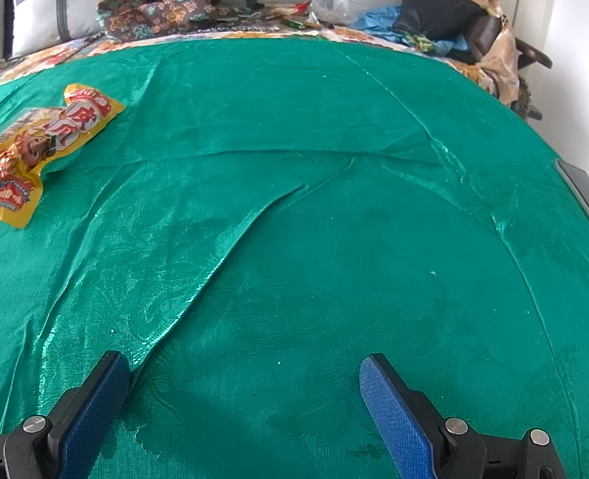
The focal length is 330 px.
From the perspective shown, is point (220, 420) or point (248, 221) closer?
point (220, 420)

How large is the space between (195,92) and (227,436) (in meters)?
0.275

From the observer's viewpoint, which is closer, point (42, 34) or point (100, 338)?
point (100, 338)

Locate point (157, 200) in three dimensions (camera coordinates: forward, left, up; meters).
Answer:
(0.167, 0.073, 0.022)

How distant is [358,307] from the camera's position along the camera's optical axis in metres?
0.135

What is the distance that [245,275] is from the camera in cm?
14.0

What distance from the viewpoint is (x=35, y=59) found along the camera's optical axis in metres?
0.693

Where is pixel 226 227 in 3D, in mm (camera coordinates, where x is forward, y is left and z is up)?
(157, 33, 6)

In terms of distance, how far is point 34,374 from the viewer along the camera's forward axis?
0.093 m

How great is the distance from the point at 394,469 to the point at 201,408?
0.073 meters

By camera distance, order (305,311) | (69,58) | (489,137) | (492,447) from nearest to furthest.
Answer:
(492,447)
(305,311)
(489,137)
(69,58)

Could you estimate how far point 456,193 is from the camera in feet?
0.667

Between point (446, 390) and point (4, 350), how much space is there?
0.190 m

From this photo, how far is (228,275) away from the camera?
5.46 inches

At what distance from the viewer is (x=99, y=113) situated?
0.212 metres

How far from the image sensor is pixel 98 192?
16.8 cm

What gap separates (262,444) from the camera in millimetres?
94

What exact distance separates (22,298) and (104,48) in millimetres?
868

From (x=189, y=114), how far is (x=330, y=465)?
0.808 feet

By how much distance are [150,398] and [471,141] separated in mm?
313

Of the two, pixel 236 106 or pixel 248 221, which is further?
pixel 236 106

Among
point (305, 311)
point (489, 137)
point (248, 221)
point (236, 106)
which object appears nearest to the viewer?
point (305, 311)

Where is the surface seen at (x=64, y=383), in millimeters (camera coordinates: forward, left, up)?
(94, 87, -55)
